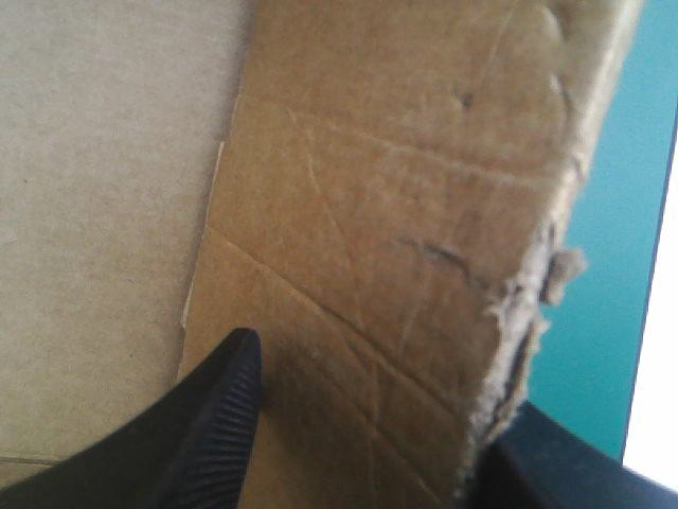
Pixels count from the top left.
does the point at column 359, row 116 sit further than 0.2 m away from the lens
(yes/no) No
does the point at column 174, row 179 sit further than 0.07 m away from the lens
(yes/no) Yes
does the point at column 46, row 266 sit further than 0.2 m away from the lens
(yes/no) No
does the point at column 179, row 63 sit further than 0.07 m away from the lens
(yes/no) Yes
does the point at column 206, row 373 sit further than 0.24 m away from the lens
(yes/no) No
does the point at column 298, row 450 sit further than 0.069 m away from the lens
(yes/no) Yes
